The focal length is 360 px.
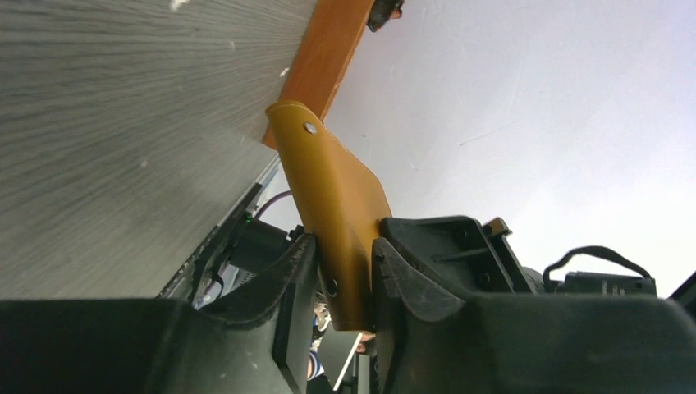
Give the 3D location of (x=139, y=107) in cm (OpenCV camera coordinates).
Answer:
(-7.0, -3.1, 11.9)

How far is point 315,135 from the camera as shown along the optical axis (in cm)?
15.8

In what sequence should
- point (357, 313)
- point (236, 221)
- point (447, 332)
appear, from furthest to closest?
point (236, 221) > point (357, 313) > point (447, 332)

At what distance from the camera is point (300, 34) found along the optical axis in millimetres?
336

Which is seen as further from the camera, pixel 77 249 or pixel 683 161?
pixel 683 161

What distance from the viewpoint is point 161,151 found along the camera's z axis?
150 millimetres

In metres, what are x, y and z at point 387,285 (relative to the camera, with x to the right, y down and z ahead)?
(0.010, 0.022, 0.089)

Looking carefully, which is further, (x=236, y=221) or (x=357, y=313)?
(x=236, y=221)

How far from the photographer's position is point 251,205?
473mm

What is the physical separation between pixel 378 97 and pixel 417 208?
24.1 cm

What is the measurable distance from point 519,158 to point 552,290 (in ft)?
1.535

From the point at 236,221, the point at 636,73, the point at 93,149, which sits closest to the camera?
the point at 93,149

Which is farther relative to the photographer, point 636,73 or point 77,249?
point 636,73

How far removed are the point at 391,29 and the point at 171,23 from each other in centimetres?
55.1

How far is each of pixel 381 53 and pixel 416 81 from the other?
0.079 metres

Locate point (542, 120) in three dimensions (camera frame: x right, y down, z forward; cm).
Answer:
(35.6, -14.5, 64.6)

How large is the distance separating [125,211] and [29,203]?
56 millimetres

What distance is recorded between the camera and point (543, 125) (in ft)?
2.133

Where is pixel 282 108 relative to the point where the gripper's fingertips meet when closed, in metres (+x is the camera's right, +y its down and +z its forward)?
(-0.027, -0.058, 0.009)

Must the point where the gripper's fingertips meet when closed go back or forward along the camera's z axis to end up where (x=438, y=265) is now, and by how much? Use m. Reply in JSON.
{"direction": "forward", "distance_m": 0.041}

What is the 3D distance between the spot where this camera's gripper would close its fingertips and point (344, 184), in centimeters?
2.6

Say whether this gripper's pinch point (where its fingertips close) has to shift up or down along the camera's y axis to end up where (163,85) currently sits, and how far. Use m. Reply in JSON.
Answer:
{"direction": "up", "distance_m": 0.059}

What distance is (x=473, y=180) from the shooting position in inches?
27.66

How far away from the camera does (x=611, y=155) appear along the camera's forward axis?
663 millimetres

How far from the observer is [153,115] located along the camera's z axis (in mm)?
129

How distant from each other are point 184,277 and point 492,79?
580 millimetres

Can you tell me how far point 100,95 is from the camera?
0.097 metres
